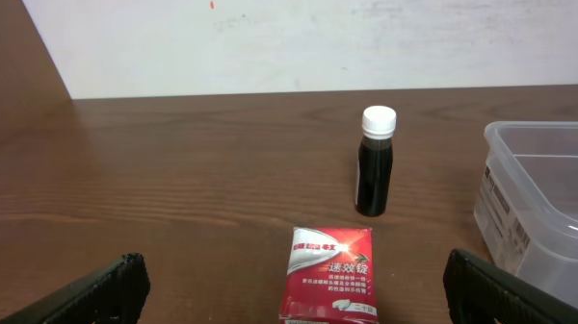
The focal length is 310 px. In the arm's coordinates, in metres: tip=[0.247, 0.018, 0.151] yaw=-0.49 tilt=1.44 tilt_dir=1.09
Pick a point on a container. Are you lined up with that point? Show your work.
Container: at (535, 200)
Where the gripper would land if lowered straight down: below the picture
Gap right in the picture ~ 0.156 m
Gap up in the picture ~ 0.090 m
Picture right, in the arm's axes = (cos(yaw), sin(yaw)) = (cos(-0.49), sin(-0.49)) = (0.882, -0.471)
Picture up, in the arm's axes = (-sin(yaw), cos(yaw)) = (0.471, 0.882)
Move = gap right * picture right + gap up * picture up = 0.156 * (0.882, -0.471) + 0.090 * (0.471, 0.882) = (0.180, 0.006) m
Goal = tip + move = (0.247, 0.018) + (0.180, 0.006) = (0.427, 0.024) m
Distance to move = sqrt(0.180**2 + 0.006**2) = 0.180 m
Lined up (within 0.02 m)? 0.180 >= 0.02, so no
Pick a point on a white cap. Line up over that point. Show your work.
White cap: at (379, 115)
Where the gripper would land if lowered straight down: below the picture
Gap right in the picture ~ 0.079 m
Gap up in the picture ~ 0.193 m
Picture right, in the arm's axes = (cos(yaw), sin(yaw)) = (cos(-0.49), sin(-0.49)) = (0.882, -0.471)
Picture up, in the arm's axes = (-sin(yaw), cos(yaw)) = (0.471, 0.882)
Move = gap right * picture right + gap up * picture up = 0.079 * (0.882, -0.471) + 0.193 * (0.471, 0.882) = (0.161, 0.133) m
Goal = tip + move = (0.247, 0.018) + (0.161, 0.133) = (0.408, 0.151) m
Distance to move = sqrt(0.161**2 + 0.133**2) = 0.209 m
Lined up before moving (within 0.02 m)? 0.209 >= 0.02, so no
